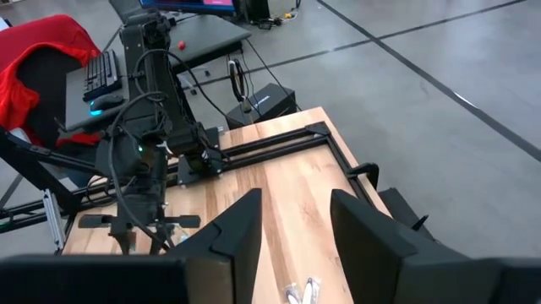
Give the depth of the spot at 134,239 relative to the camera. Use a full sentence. The range from the camera to the spot at 134,239 is 0.44 m.
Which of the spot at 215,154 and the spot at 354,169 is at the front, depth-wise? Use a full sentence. Depth-wise, of the spot at 215,154 and the spot at 354,169, the nearer is the spot at 354,169.
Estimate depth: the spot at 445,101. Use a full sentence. Looking through the camera, the spot at 445,101 is about 2.16 m away.
